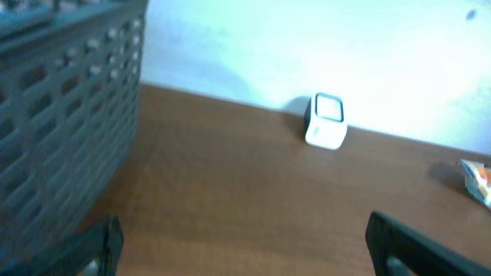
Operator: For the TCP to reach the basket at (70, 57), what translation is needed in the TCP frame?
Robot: Left by 13.4 centimetres, up by 4.5 centimetres, forward by 12.6 centimetres
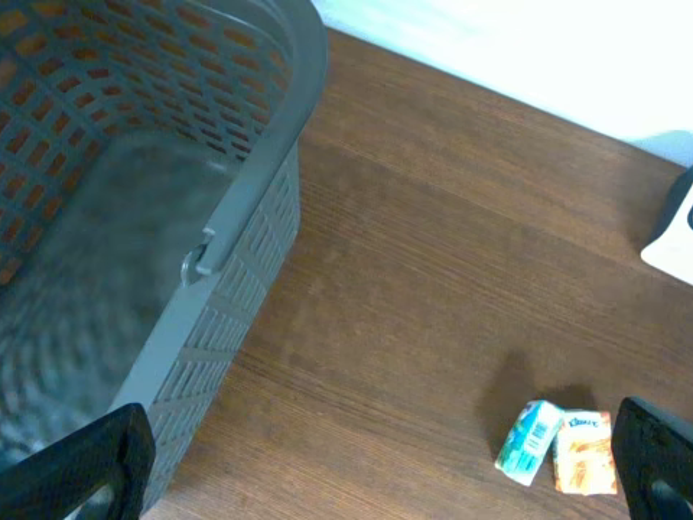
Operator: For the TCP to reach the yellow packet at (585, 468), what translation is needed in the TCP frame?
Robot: Right by 19.2 centimetres, down by 30.7 centimetres, forward by 24.7 centimetres
